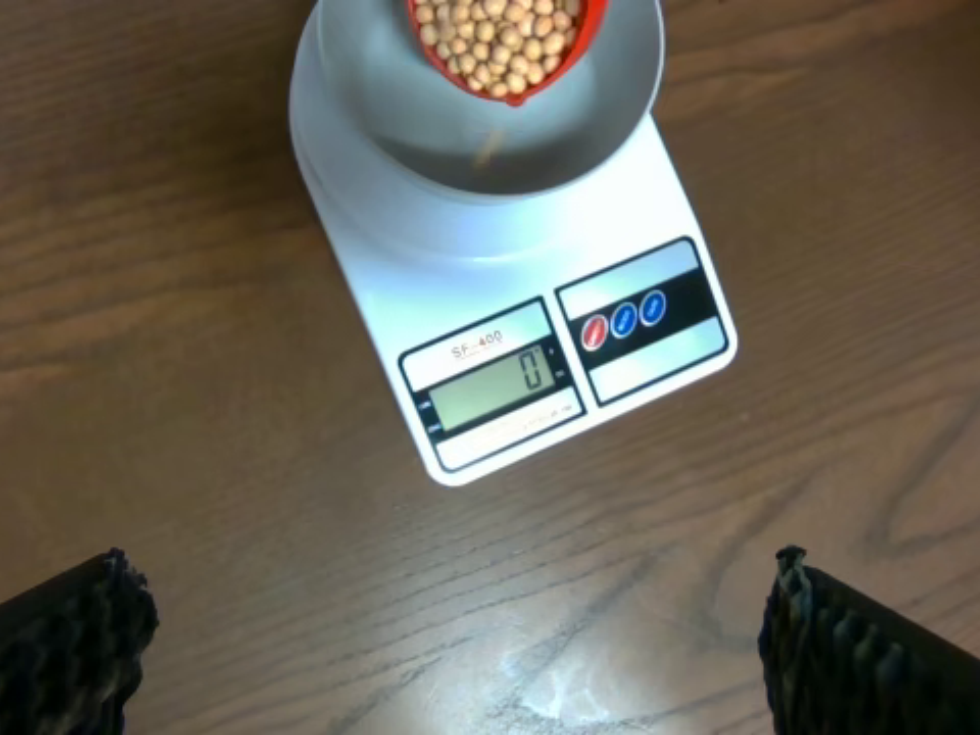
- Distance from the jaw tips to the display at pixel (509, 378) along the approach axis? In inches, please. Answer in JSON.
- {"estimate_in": 7.2}
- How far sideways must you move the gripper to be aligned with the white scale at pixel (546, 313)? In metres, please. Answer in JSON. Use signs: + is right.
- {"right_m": 0.036}
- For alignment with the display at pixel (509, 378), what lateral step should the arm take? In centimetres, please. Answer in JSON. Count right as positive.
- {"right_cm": 2.0}
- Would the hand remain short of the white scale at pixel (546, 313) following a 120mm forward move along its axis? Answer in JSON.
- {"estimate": true}
